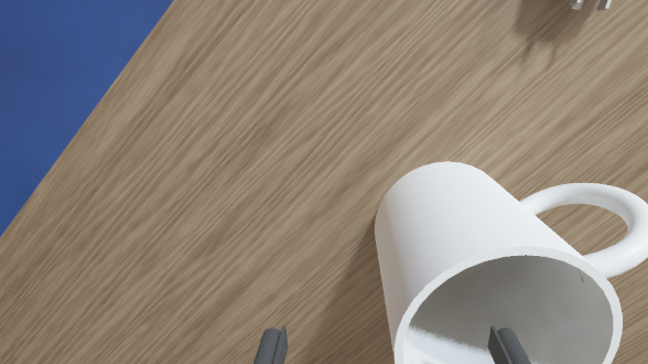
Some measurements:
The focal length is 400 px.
| jaw alignment to the spot at <481, 177> | Right 0.05 m, up 0.03 m |
| the mug at pixel <509, 291> left/right of gripper | Right |
